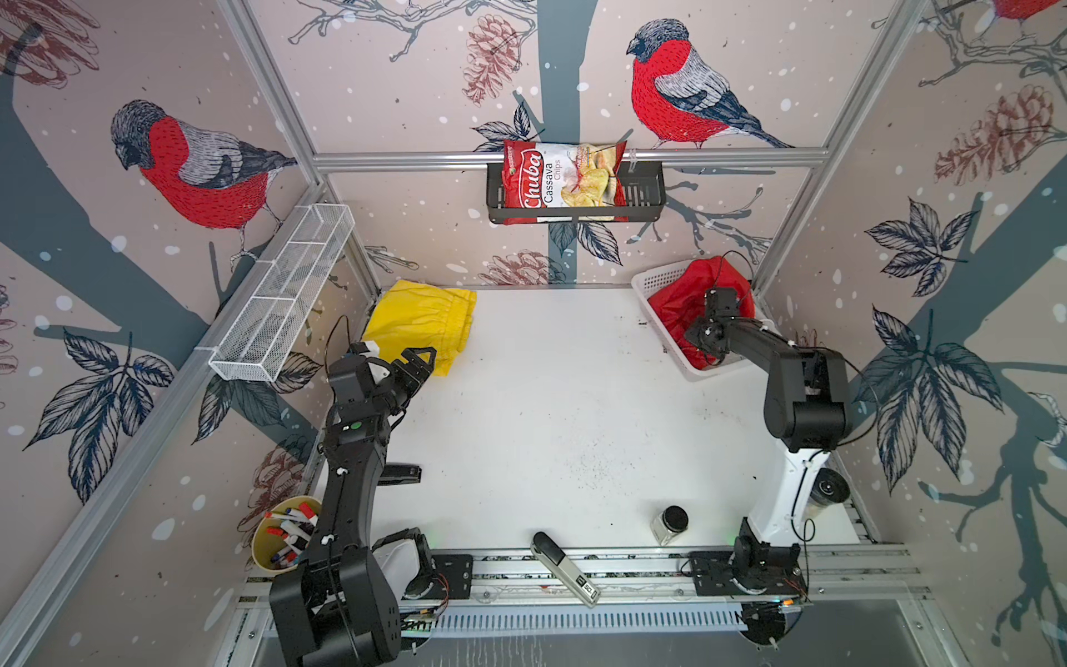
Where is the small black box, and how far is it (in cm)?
(410, 473), 84.1 cm
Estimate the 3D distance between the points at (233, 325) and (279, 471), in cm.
35.1
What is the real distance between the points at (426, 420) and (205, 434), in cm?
40.5
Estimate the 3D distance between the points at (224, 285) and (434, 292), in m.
0.507
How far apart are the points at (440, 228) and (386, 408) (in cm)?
61.7
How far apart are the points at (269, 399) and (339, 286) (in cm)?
38.5
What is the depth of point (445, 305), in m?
1.128
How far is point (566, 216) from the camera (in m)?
0.929
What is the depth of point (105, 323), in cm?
53.4
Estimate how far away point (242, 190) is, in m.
0.777
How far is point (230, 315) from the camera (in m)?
0.692
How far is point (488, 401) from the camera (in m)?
0.990
